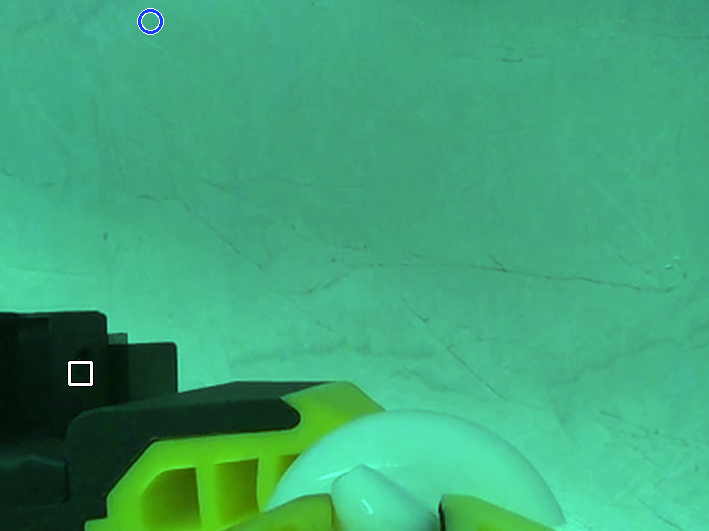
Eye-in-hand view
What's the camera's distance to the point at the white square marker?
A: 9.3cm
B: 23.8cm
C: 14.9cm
C
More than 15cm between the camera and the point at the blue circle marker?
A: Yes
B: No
A
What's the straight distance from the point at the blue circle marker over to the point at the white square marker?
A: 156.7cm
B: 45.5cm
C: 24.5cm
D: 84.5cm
C
